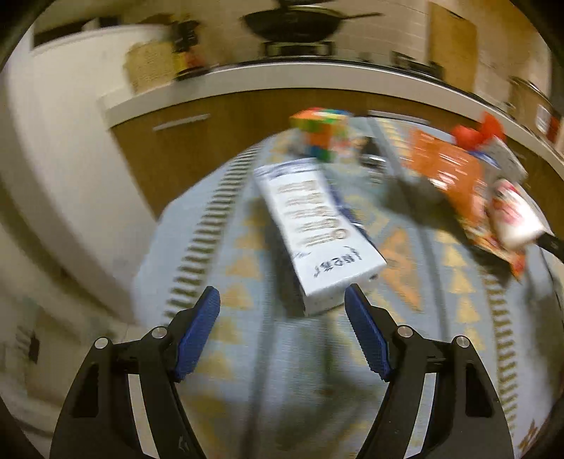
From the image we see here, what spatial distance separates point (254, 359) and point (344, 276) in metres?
0.08

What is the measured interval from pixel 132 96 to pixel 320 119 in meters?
0.43

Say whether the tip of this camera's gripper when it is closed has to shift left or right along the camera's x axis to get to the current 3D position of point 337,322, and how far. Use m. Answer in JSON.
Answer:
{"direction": "right", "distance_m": 0.037}

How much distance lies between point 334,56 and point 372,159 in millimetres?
523

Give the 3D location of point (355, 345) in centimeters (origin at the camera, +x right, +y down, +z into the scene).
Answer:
(4.8, 7.3, 12.3)

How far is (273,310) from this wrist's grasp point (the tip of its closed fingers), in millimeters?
25

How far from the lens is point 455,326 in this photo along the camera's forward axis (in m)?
0.12

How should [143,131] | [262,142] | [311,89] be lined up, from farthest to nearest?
[143,131], [311,89], [262,142]

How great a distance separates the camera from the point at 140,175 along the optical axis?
1.638 ft

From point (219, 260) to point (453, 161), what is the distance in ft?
0.80

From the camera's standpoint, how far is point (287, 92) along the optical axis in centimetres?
35.3

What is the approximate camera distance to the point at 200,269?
0.17 metres

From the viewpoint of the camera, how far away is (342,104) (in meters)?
0.36

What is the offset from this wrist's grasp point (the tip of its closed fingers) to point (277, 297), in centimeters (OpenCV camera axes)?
(-0.3, 1.1, 2.1)

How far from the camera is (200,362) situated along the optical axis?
12.2 centimetres

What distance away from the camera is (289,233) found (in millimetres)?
137

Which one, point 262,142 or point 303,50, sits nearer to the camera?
point 262,142

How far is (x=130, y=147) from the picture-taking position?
428 mm

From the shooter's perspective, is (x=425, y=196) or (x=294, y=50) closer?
(x=425, y=196)

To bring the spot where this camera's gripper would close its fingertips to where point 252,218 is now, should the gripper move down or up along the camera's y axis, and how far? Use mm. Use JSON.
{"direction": "up", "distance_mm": 50}

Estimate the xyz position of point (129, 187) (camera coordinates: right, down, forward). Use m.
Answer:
(-0.434, -0.132, 0.495)

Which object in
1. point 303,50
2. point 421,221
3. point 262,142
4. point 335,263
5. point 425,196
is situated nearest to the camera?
point 335,263

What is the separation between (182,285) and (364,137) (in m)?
0.30

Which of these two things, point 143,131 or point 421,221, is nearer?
point 421,221

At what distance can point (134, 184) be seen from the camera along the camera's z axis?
0.52 metres

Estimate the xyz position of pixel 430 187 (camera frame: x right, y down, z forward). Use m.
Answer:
(0.183, -0.057, 0.218)

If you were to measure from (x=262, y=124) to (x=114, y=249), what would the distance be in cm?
48.9
